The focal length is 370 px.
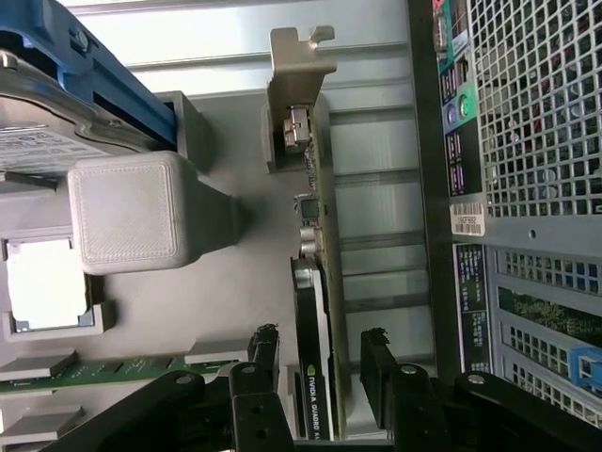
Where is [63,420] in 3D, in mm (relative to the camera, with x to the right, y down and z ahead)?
(-138, 111, 214)

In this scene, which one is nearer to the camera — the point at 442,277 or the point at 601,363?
the point at 601,363

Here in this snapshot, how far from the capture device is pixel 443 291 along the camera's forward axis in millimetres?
221

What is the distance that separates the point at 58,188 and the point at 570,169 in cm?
25.8

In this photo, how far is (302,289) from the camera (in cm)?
15.5

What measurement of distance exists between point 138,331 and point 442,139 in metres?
0.216

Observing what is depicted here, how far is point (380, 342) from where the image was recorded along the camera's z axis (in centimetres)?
13.5

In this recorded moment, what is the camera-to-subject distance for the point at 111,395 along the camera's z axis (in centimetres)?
22.5

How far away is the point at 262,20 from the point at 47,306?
0.702 feet

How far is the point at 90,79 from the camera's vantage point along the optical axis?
10.9 cm

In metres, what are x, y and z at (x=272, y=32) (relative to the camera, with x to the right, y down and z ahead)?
(-0.008, -0.057, 0.105)

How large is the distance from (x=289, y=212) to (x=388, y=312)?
0.090 m

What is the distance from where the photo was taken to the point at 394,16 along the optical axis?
230 millimetres

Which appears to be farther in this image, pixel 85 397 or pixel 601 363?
pixel 85 397

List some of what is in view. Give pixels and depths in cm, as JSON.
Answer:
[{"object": "gpu", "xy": [312, 293], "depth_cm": 15.4}]

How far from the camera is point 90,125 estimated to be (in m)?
0.129

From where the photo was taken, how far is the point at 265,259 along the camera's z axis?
0.230m
